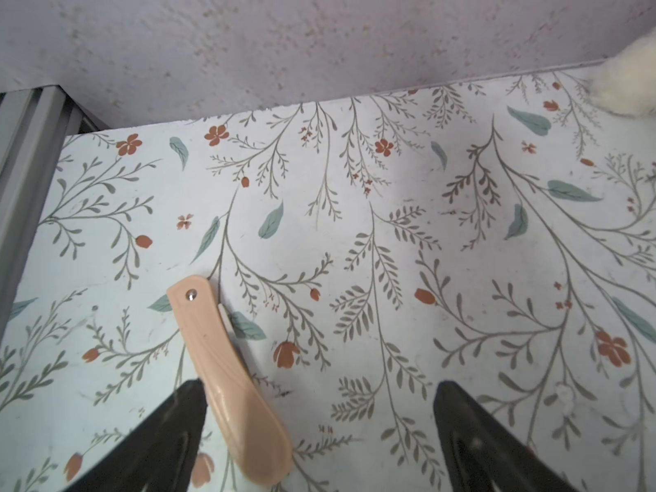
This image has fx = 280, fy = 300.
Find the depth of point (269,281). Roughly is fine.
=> around 6 in
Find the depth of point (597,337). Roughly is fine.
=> around 6 in
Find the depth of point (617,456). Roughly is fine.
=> around 5 in
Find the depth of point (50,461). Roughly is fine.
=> around 5 in
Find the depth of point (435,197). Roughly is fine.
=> around 7 in
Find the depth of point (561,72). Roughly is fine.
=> around 9 in
